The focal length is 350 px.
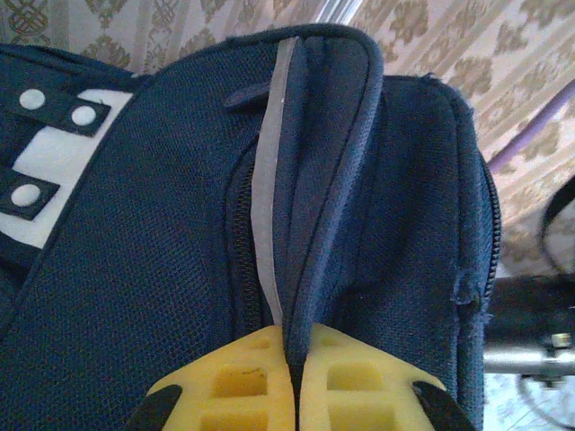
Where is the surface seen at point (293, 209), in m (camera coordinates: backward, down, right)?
(-0.099, -0.002, 0.001)

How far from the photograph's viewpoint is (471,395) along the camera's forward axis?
8.1 cm

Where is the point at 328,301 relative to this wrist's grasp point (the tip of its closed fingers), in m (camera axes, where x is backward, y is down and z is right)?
(-0.006, -0.010, 0.009)

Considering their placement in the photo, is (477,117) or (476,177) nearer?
(476,177)

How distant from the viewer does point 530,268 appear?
2.078ft

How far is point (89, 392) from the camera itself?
10.8 centimetres

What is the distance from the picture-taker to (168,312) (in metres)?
0.12

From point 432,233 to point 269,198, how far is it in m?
0.05

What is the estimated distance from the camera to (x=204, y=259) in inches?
4.70

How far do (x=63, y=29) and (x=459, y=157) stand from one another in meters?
0.39

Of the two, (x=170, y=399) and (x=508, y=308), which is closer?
(x=170, y=399)

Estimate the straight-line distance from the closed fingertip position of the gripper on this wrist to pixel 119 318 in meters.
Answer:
0.06

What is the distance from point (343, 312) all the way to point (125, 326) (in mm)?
72

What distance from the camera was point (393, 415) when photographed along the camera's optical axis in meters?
0.06

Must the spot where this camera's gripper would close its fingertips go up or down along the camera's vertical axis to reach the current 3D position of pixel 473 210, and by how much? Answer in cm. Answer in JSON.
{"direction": "up", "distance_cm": 3.6}

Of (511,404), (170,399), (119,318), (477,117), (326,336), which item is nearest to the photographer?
(170,399)

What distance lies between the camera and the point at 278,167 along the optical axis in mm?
104

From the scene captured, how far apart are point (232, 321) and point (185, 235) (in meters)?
0.04

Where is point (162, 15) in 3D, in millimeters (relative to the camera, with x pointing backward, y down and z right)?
(-399, -231, -148)

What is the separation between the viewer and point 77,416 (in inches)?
4.19

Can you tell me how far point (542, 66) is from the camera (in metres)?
0.50

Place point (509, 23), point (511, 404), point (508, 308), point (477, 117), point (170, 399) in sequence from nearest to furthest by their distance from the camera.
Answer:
point (170, 399), point (508, 308), point (511, 404), point (509, 23), point (477, 117)

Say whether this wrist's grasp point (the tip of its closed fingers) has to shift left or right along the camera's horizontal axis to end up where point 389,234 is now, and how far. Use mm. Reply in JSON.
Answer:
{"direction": "right", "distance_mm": 28}

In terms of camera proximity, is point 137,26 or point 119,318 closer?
point 119,318

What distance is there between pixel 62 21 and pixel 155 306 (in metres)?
0.34

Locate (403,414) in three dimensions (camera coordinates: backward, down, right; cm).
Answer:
(-5.5, 3.1, 1.8)

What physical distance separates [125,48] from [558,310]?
46.4 centimetres
